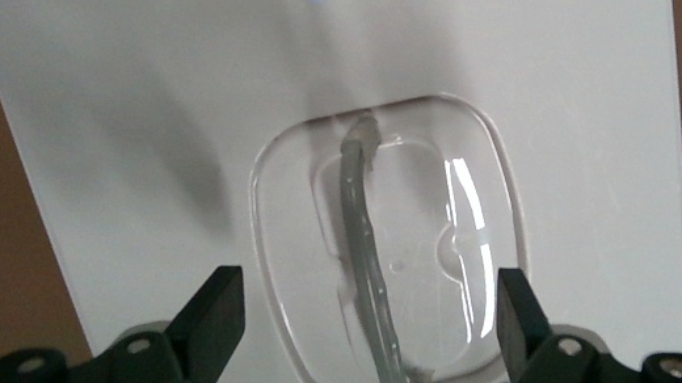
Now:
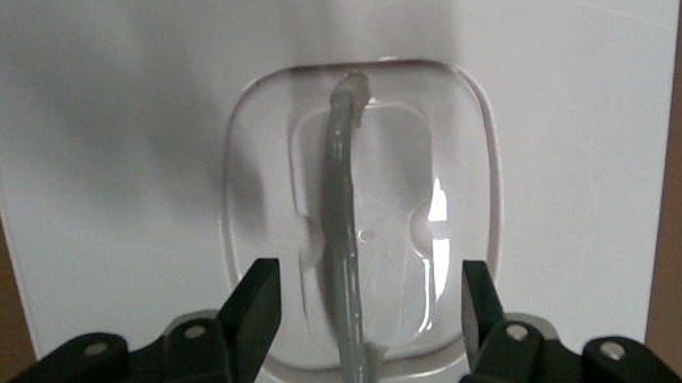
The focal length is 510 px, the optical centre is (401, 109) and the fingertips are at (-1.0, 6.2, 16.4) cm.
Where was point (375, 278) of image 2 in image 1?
[411, 305]
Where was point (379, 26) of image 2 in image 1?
[382, 70]
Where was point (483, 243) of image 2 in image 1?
[512, 260]
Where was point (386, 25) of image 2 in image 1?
[388, 68]
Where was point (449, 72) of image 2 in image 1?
[454, 104]
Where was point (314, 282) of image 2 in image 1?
[354, 316]
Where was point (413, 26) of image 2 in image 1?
[415, 65]
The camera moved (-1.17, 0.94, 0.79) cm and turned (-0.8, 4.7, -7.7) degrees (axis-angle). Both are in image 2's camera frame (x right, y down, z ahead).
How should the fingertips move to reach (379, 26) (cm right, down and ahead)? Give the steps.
Same point in image 1: (382, 70)
Lens distortion: small
Without the rotation = (382, 70) rotated by (0.8, -4.7, 7.7) degrees = (346, 58)
Disparity in x = 346 - 379 = -33 px
Pixels from centre = 346 - 401 = -55 px
Depth = (focal length × move right - pixels from centre × move ahead) / disparity = (510 × (-1.17) - (-55) × 0.79) / (-33) = (-596.7 - (-43.45)) / (-33) = -553.25 / (-33) = 16.8 cm
Right of the camera = (x - centre x) × depth / focal length = (379 - 401) × 16.8 / 510 = -0.7 cm
Down from the camera = (y - centre y) × depth / focal length = (26 - 109) × 16.8 / 510 = -2.7 cm
Offset = (right, down, depth) - fingertips = (-0.7, -2.7, 16.8) - (-1.0, 6.2, 16.4) = (0.3, -8.9, 0.4) cm
Between the fingers? no
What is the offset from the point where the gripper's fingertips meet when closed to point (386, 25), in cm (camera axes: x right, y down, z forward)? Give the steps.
Same point in image 1: (388, 68)
Lens distortion: small
Without the rotation = (388, 68) rotated by (0.8, -4.7, 7.7) degrees = (352, 56)
Disparity in x = 352 - 386 = -34 px
Pixels from centre = 352 - 401 = -49 px
Depth = (focal length × move right - pixels from centre × move ahead) / disparity = (510 × (-1.17) - (-49) × 0.79) / (-34) = (-596.7 - (-38.71)) / (-34) = -557.99 / (-34) = 16.4 cm
Right of the camera = (x - centre x) × depth / focal length = (386 - 401) × 16.4 / 510 = -0.5 cm
Down from the camera = (y - centre y) × depth / focal length = (25 - 109) × 16.4 / 510 = -2.7 cm
Offset = (right, down, depth) - fingertips = (-0.5, -2.7, 16.4) - (-1.0, 6.2, 16.4) = (0.5, -8.9, 0.0) cm
Between the fingers? no
